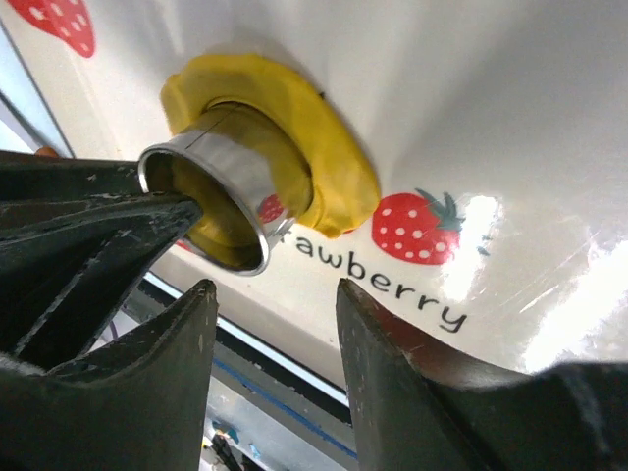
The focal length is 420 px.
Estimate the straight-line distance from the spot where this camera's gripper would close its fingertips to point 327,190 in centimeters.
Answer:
3.9

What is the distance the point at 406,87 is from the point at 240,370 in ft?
1.169

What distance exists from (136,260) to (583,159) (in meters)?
0.144

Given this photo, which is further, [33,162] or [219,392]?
[219,392]

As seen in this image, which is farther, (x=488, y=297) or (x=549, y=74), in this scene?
(x=488, y=297)

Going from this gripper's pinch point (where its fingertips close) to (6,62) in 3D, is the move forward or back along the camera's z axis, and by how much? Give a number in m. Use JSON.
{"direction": "forward", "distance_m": 0.099}

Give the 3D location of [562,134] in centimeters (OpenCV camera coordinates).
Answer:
(5.7, -2.3, 10.3)

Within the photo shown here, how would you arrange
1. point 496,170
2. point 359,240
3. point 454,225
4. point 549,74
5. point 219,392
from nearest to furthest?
point 549,74, point 496,170, point 454,225, point 359,240, point 219,392

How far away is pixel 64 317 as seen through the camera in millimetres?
143

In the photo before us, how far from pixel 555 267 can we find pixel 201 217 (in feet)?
0.403

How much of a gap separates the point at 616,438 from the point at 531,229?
0.332 feet

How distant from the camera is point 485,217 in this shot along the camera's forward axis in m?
0.131

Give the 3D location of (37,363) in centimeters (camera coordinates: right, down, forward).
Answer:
(-9.2, 4.3, 13.3)

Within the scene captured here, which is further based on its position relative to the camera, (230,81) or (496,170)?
(230,81)

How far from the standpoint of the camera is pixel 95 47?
17.9 cm

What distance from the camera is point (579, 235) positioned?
0.118 meters

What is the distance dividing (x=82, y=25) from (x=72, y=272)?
0.363 ft

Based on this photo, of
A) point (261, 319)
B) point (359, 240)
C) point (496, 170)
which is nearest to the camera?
point (496, 170)

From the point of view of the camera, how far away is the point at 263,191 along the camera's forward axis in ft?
0.457

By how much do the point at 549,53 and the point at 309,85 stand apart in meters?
0.064

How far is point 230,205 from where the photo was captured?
16.4cm

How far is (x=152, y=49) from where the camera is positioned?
0.523ft

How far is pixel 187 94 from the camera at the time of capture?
0.518ft

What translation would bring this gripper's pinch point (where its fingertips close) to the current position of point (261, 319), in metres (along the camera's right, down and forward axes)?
(-0.023, 0.040, 0.138)

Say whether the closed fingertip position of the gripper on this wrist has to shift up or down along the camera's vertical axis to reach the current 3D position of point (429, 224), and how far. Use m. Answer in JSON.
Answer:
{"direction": "up", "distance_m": 0.022}

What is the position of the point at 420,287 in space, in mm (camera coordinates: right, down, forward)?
(41, 20, 170)

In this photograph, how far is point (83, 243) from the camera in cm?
13.7
